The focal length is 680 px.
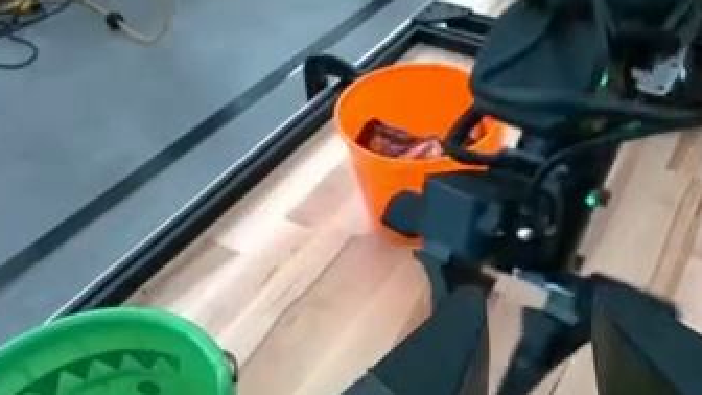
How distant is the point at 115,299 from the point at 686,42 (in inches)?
19.64

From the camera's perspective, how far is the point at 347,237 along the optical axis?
25.49 inches

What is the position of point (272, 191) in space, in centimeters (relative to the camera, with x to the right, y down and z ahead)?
(-7.5, -0.6, 70.8)

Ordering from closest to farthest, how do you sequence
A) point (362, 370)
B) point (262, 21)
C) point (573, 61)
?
1. point (573, 61)
2. point (362, 370)
3. point (262, 21)

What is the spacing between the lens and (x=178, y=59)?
8.568 ft

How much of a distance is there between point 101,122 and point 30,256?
0.579 metres

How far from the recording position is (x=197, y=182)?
2.077m

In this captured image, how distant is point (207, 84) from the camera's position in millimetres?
2473

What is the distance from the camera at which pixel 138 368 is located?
0.461 m

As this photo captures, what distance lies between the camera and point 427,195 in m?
0.353

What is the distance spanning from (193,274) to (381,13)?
2.269 m

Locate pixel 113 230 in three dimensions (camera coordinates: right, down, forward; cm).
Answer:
(-62.1, 9.0, 196.7)

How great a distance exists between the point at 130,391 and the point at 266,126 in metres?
1.814

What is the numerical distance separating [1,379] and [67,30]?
268.1cm

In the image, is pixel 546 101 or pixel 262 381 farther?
pixel 262 381

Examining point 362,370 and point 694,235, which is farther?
point 694,235

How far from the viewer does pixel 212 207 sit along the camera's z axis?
68.4cm

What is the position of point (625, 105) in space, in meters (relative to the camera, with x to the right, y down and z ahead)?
(0.136, -0.046, 0.318)

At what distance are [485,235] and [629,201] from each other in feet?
1.224

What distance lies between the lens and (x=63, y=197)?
6.885ft

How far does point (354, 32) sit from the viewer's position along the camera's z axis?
2.647 metres

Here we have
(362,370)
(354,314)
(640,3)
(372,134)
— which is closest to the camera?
(640,3)

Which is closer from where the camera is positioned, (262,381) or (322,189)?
(262,381)
